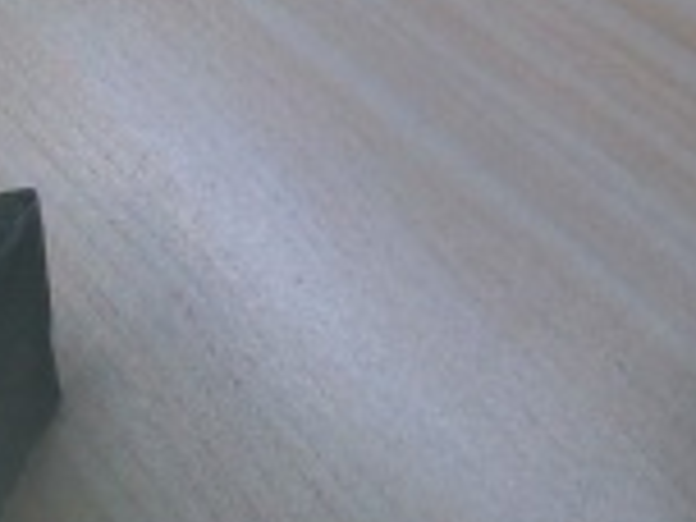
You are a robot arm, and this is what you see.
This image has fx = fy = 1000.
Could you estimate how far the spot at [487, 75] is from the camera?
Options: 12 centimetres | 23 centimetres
12 centimetres
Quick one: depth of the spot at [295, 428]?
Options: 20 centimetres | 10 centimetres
10 centimetres
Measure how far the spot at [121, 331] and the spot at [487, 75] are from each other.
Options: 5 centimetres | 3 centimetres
5 centimetres
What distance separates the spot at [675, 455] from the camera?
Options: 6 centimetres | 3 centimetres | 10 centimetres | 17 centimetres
10 centimetres
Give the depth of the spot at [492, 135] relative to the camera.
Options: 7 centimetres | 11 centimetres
11 centimetres
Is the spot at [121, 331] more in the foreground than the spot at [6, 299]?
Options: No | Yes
No
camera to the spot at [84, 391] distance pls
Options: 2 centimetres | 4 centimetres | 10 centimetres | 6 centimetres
10 centimetres
